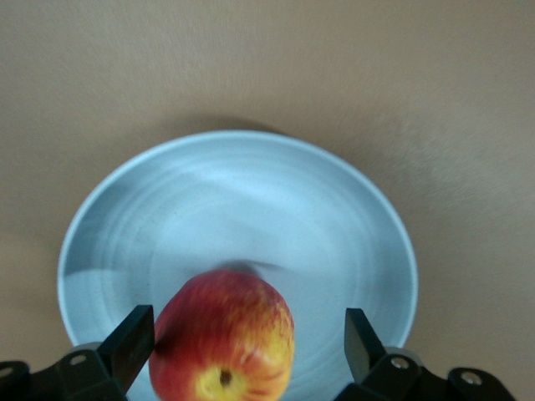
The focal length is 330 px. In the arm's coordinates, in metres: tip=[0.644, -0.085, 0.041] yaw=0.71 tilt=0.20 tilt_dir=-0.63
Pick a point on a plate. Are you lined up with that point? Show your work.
Plate: at (264, 200)
Going straight down, the gripper lands at: (249, 326)
Offset right in the image ~ 0.009 m
Offset up in the image ~ 0.057 m
Image right, in the arm's axes = (cos(yaw), sin(yaw)) = (cos(0.71), sin(0.71)) = (0.758, 0.652)
Image up, in the arm's axes = (-sin(yaw), cos(yaw)) = (-0.652, 0.758)
Move = offset right * image right + offset up * image up = 0.009 * (0.758, 0.652) + 0.057 * (-0.652, 0.758) = (-0.030, 0.049) m
New position = tip + move = (0.644, -0.085) + (-0.030, 0.049) = (0.614, -0.036) m
Distance to move = sqrt((-0.030)**2 + 0.049**2) = 0.057 m
Lined up (within 0.02 m)? 0.057 >= 0.02, so no
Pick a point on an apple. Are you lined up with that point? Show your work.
Apple: at (226, 346)
Going straight down, the gripper lands at: (249, 326)
Offset right in the image ~ -0.008 m
Offset up in the image ~ 0.015 m, after correcting for the viewing angle (in raw pixels, the point is below the landing spot)
Image right, in the arm's axes = (cos(yaw), sin(yaw)) = (cos(0.71), sin(0.71)) = (0.758, 0.652)
Image up, in the arm's axes = (-sin(yaw), cos(yaw)) = (-0.652, 0.758)
Move = offset right * image right + offset up * image up = -0.008 * (0.758, 0.652) + 0.015 * (-0.652, 0.758) = (-0.016, 0.006) m
New position = tip + move = (0.644, -0.085) + (-0.016, 0.006) = (0.628, -0.079) m
Distance to move = sqrt((-0.016)**2 + 0.006**2) = 0.017 m
Lined up (within 0.02 m)? 0.017 < 0.02, so yes
